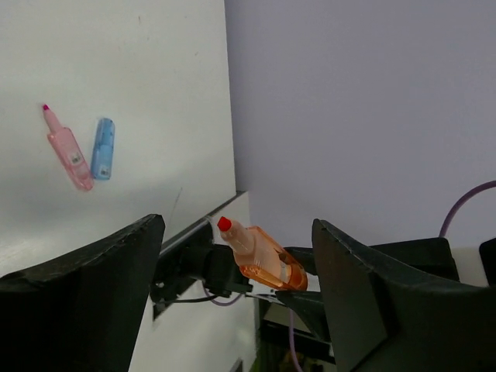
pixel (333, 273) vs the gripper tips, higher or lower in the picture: lower
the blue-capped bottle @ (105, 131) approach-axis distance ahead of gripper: 23.9 cm
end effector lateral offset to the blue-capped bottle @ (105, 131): 19.0 cm left
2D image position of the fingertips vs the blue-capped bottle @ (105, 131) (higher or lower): lower
